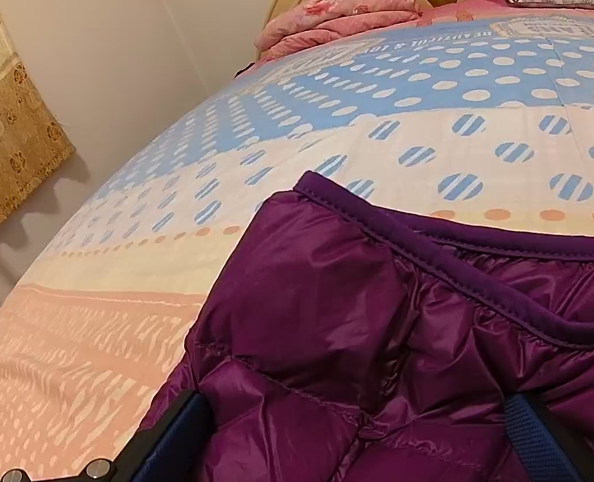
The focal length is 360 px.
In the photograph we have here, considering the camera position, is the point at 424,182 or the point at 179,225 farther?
the point at 179,225

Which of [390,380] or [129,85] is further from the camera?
[129,85]

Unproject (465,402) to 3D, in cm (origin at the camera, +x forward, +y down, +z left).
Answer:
(8.9, 4.7, -4.9)

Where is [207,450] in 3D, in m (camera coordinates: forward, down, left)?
(0.093, 0.062, 0.030)

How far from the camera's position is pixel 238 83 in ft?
3.325

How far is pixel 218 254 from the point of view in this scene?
0.841 ft

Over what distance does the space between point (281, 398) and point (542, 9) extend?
1.222 m

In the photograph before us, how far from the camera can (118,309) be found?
0.268 meters

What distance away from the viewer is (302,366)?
0.102 m

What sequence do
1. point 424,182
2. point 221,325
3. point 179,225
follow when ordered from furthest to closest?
point 179,225
point 424,182
point 221,325

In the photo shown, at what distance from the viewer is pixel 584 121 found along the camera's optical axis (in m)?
0.203

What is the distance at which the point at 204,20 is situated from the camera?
1.686 meters

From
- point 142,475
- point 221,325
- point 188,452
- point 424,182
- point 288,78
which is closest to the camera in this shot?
point 142,475

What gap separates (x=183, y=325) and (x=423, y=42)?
25.45 inches

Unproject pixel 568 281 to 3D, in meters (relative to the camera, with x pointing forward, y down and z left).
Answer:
(0.095, 0.011, -0.091)

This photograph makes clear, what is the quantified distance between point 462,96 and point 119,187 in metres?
0.577

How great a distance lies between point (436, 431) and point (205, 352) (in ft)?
0.251

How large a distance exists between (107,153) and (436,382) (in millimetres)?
1810

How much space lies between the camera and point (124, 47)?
5.028 feet

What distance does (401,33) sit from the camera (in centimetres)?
75.3

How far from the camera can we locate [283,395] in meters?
0.102

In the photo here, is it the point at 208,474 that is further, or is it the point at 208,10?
the point at 208,10

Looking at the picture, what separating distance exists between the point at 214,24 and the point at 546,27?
169.3 centimetres
